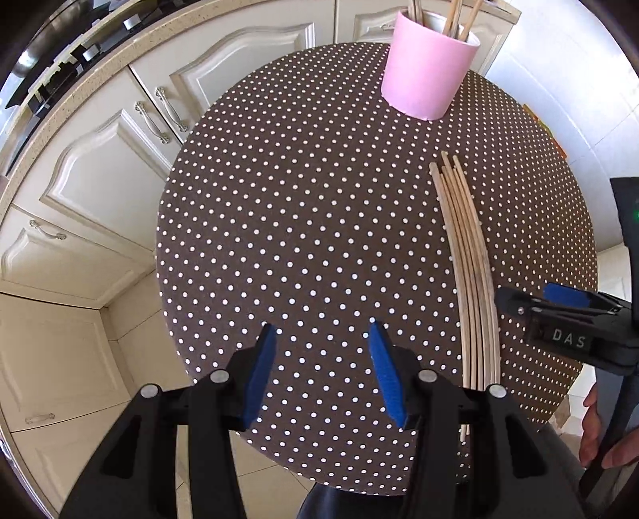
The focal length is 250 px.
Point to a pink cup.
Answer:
(429, 64)

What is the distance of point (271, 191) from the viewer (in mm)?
193

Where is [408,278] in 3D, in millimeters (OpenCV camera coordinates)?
(66, 8, 179)

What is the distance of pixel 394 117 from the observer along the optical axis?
21.2cm

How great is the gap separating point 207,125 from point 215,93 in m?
0.285

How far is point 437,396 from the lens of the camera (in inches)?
2.52

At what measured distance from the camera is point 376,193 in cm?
19.3

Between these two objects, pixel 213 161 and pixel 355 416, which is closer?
pixel 355 416

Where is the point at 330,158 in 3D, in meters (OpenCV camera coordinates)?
(0.008, -0.094, 0.200)

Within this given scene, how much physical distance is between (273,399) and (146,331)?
102.6cm

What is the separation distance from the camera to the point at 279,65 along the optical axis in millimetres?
232

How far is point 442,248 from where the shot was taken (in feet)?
0.603

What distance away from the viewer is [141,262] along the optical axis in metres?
0.761

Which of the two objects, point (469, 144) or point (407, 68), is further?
point (469, 144)

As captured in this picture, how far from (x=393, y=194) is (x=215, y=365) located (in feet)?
0.650

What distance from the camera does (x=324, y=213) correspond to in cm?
18.9

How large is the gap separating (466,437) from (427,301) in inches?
5.32

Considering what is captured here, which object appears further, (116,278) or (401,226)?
(116,278)
